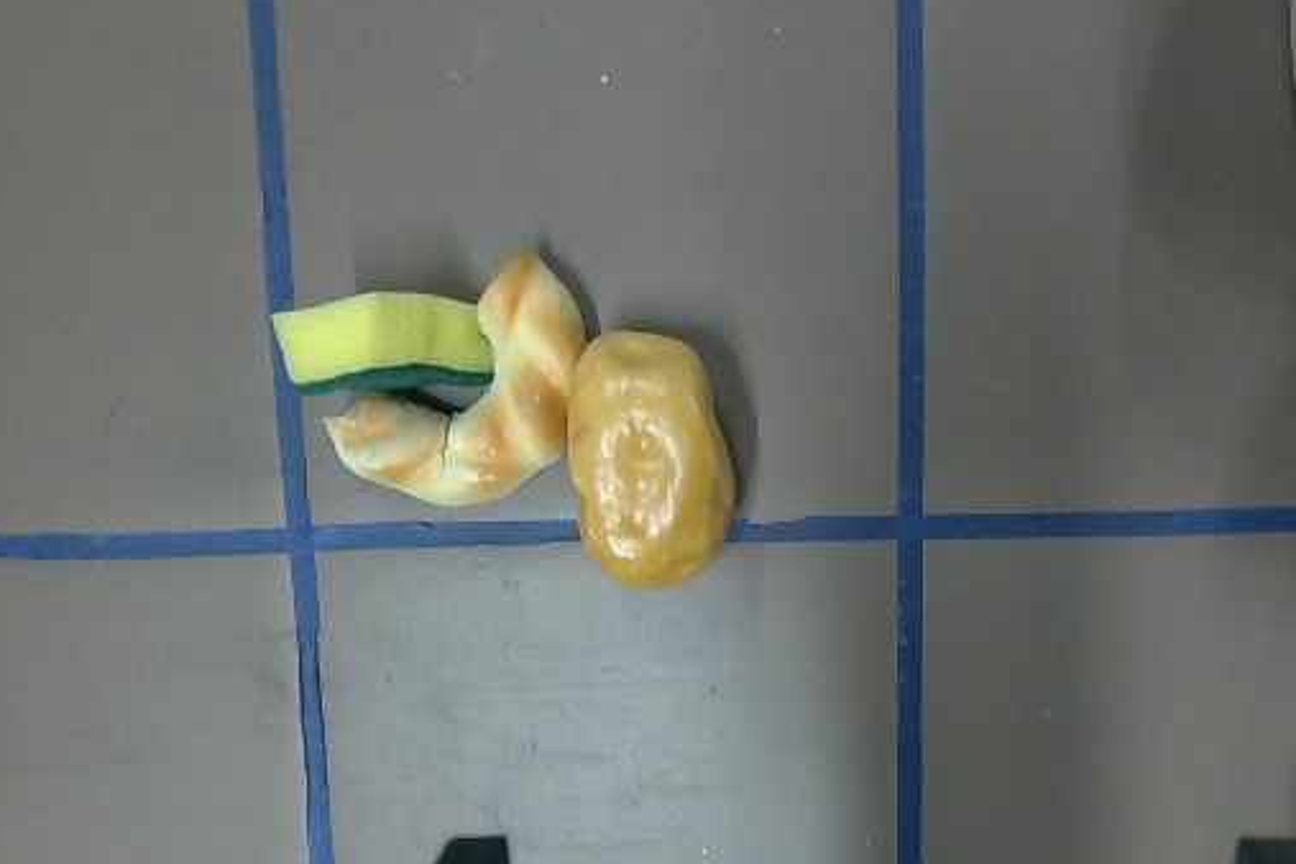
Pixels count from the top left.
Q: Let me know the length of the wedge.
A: 7 centimetres.
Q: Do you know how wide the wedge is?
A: 3 centimetres.
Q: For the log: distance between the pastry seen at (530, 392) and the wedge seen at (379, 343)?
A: 5 centimetres.
